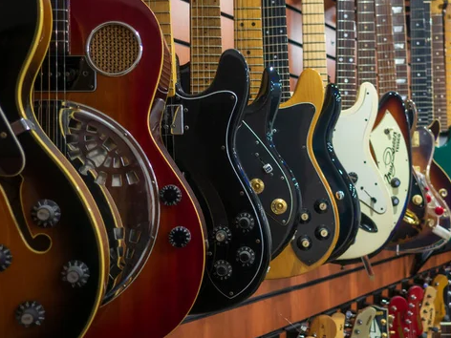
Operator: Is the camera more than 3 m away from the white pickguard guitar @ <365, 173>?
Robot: no
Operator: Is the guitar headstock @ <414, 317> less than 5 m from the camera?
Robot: yes
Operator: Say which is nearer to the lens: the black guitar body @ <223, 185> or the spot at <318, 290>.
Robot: The black guitar body @ <223, 185>, by the look of it.
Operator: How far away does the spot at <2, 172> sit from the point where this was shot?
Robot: Roughly 1.47 m from the viewpoint.
